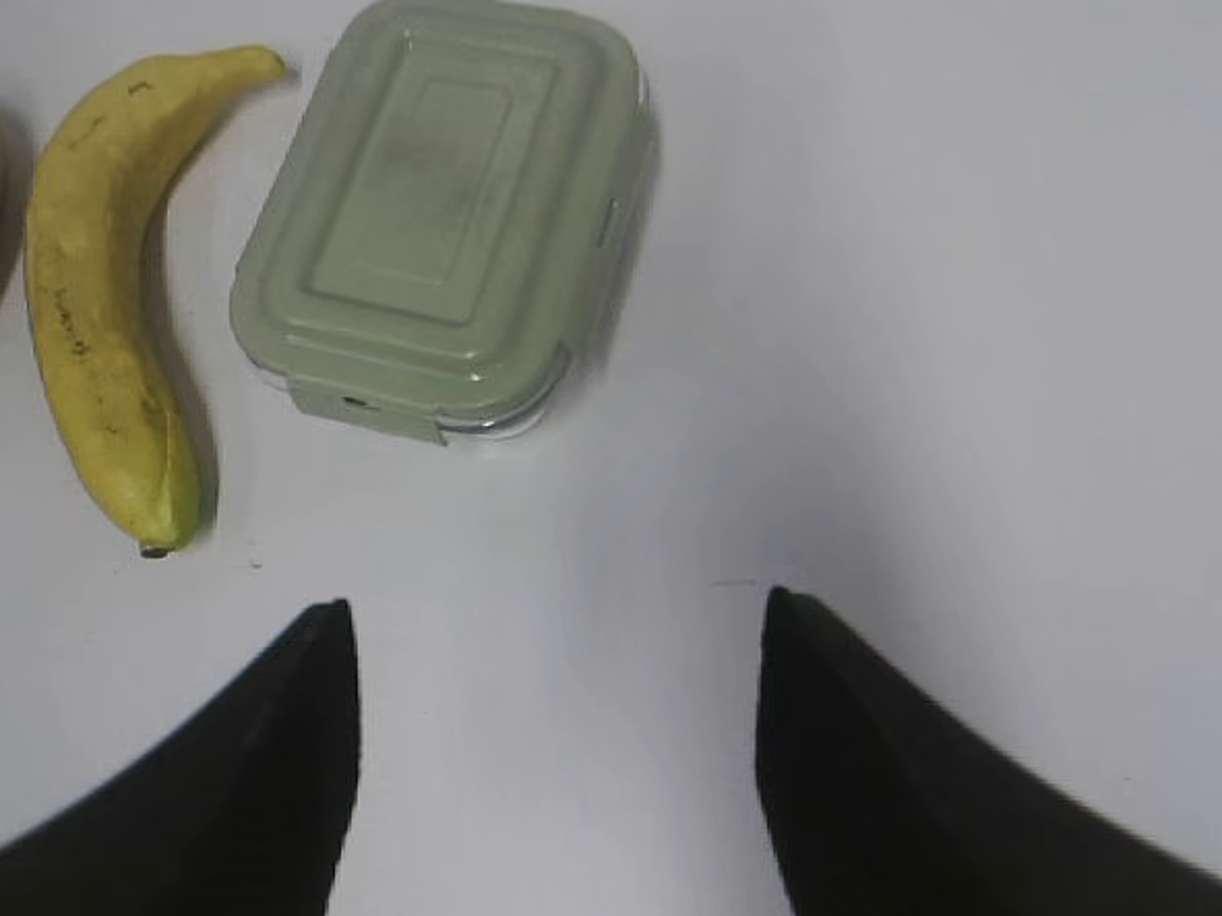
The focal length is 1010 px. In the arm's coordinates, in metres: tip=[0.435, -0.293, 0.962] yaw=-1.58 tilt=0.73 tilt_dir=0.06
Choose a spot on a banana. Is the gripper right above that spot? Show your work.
Banana: at (108, 166)
Where the gripper would land: (581, 732)
Error right in the picture ≈ -0.160 m
Error up in the picture ≈ 0.191 m
Picture right, in the arm's axes = (cos(yaw), sin(yaw)) = (cos(-1.58), sin(-1.58)) = (-0.009, -1.000)
Picture up, in the arm's axes = (-sin(yaw), cos(yaw)) = (1.000, -0.009)
Move = error right × picture right + error up × picture up = -0.160 × (-0.009, -1.000) + 0.191 × (1.000, -0.009) = (0.192, 0.158) m
New position = tip + move = (0.435, -0.293) + (0.192, 0.158) = (0.627, -0.135) m
Distance to move = √(0.192² + 0.158²) = 0.249 m
Lined up (within 0.02 m)? 0.249 ≥ 0.02, so no
